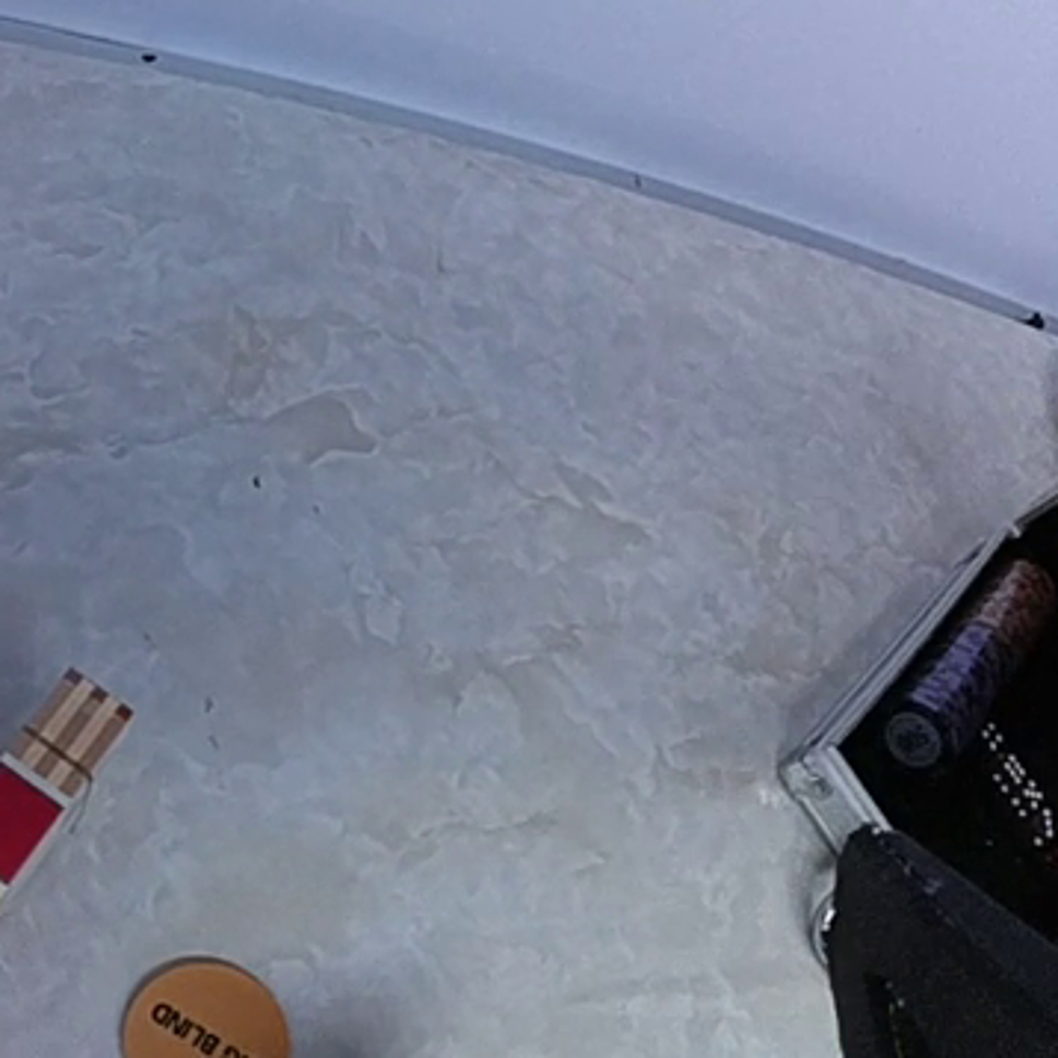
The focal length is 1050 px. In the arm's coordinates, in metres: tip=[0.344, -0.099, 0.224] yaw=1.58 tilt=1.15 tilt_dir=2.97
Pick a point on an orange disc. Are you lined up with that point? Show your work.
Orange disc: pixel (208, 1032)
Spot straight below the gripper: (128, 1019)
Error right in the picture ≈ 0.023 m
Error up in the picture ≈ -0.002 m
Picture right, in the arm's axes = (cos(yaw), sin(yaw)) = (cos(1.58), sin(1.58)) = (-0.009, 1.000)
Picture up, in the arm's axes = (-sin(yaw), cos(yaw)) = (-1.000, -0.009)
Move = error right · picture right + error up · picture up = 0.023 · (-0.009, 1.000) + (-0.002) · (-1.000, -0.009) = (0.002, 0.023) m
New position = tip + move = (0.344, -0.099) + (0.002, 0.023) = (0.346, -0.076) m
Length of the move = √(0.002² + 0.023²) = 0.023 m
Lined up (within 0.02 m)? 0.023 ≥ 0.02, so no
